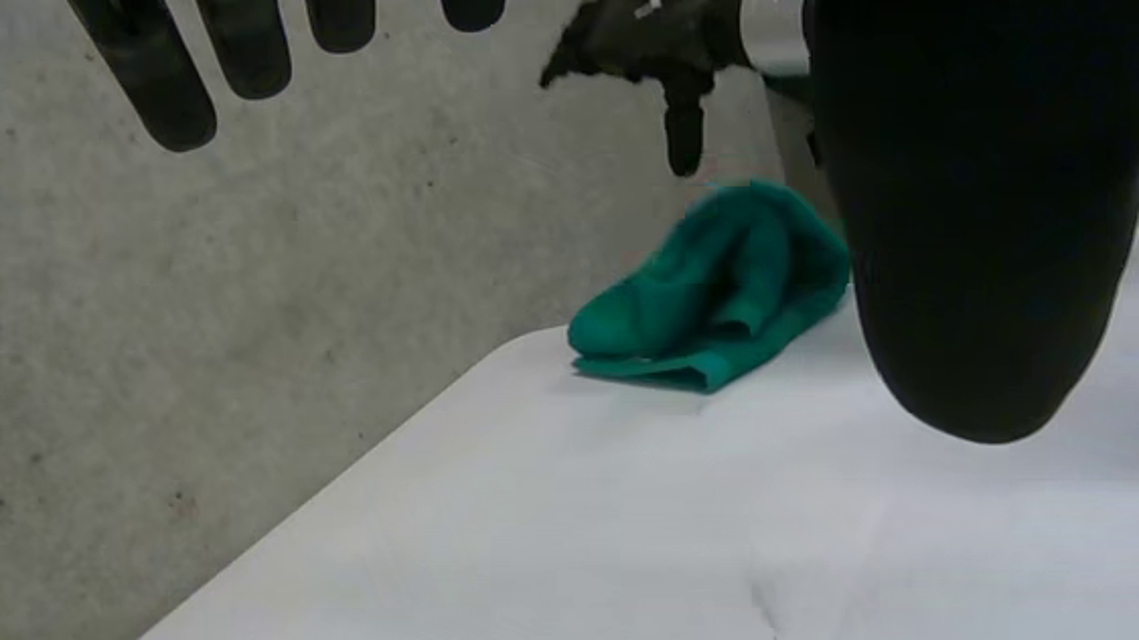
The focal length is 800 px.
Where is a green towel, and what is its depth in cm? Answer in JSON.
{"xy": [748, 270], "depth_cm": 61.6}
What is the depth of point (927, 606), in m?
0.311
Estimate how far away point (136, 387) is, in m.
0.675
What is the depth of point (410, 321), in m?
0.893
